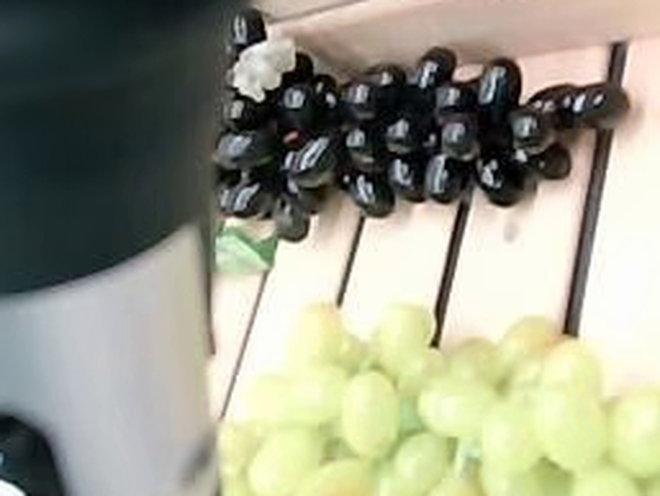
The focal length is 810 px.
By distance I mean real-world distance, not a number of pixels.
<question>Let me check the distance from the spot at column 109, row 384 to the spot at column 245, row 484.</question>
<answer>0.250 m</answer>
<question>Would you say the spot at column 245, row 484 is behind the spot at column 270, row 232, depth-wise, from the camera's view? (yes/no)</question>
<answer>no</answer>
<question>How far off is the spot at column 132, row 242 from whoever took this picture?</question>
<answer>0.065 m</answer>
